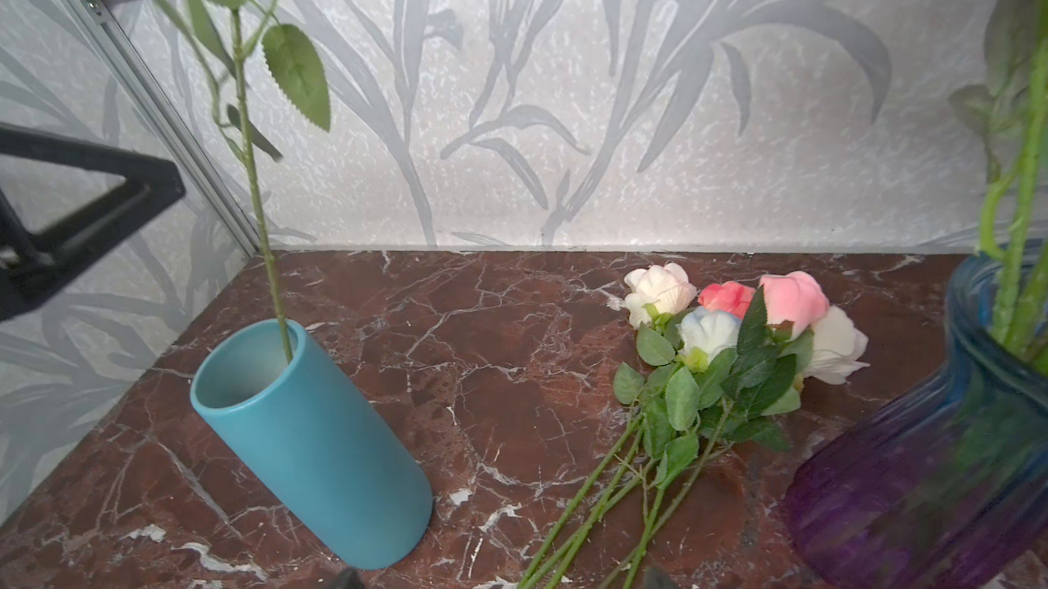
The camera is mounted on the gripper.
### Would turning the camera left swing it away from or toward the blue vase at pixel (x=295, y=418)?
toward

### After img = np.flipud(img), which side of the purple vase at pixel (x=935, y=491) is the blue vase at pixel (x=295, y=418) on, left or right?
left

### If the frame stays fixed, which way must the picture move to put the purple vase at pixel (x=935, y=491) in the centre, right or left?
left

